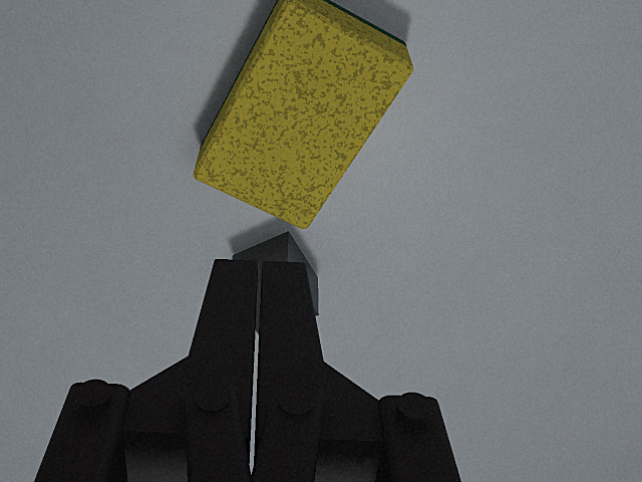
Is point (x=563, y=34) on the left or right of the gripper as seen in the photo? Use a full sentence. Aligning the TCP with point (x=563, y=34) requires a shift to the right.
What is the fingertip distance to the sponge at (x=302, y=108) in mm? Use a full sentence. From the end effector fingertips to the sponge at (x=302, y=108) it is 253 mm.
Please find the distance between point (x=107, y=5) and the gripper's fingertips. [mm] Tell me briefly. Straight-line range from the fingertips to point (x=107, y=5): 294 mm.
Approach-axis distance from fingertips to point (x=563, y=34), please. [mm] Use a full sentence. Counting only the direction the gripper points, point (x=563, y=34) is ahead of the jaw tips by 272 mm.
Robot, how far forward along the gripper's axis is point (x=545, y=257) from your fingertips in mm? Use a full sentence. Measured along the approach axis, the fingertips are short of point (x=545, y=257) by 268 mm.
